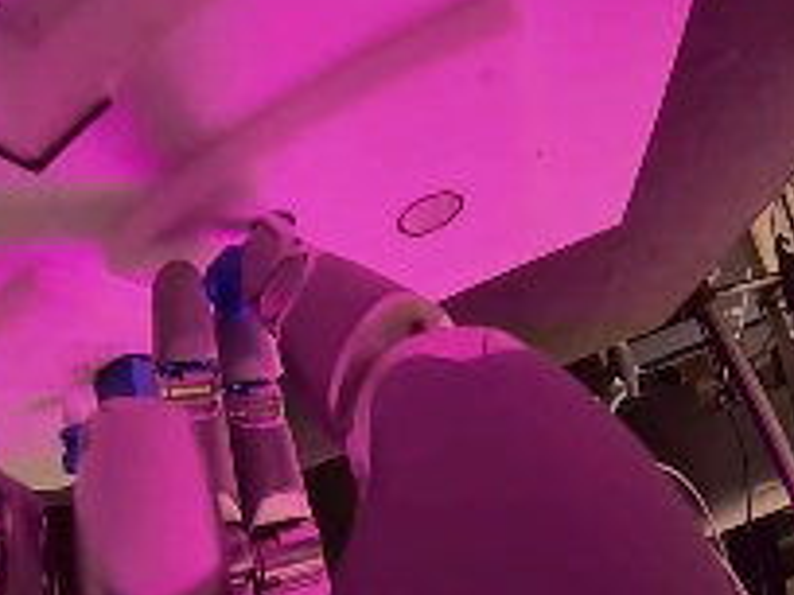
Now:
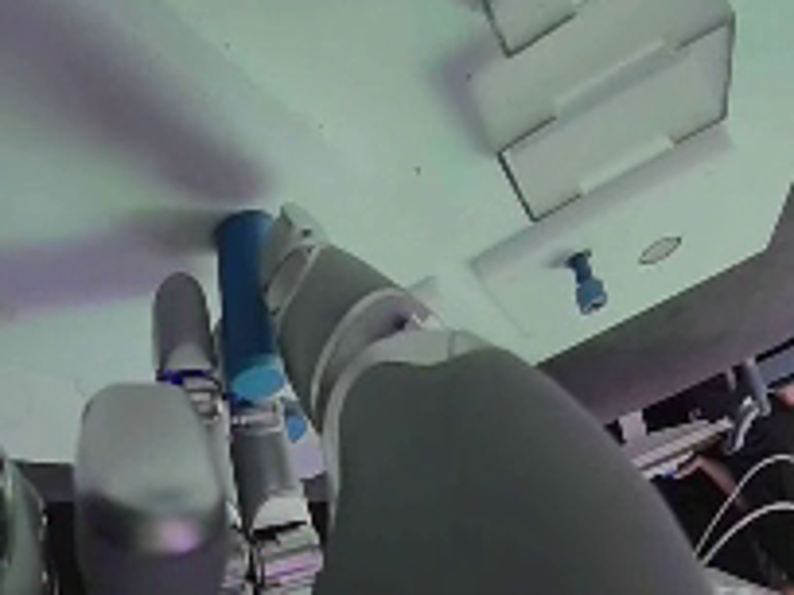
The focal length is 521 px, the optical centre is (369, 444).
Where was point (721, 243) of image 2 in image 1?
[551, 206]
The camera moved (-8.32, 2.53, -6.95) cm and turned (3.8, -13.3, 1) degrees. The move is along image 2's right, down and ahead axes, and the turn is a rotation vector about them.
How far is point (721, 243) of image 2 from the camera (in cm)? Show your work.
Same point in image 1: (551, 206)
Lens distortion: too large to triangulate
Depth by eye ≈ 24.6 cm
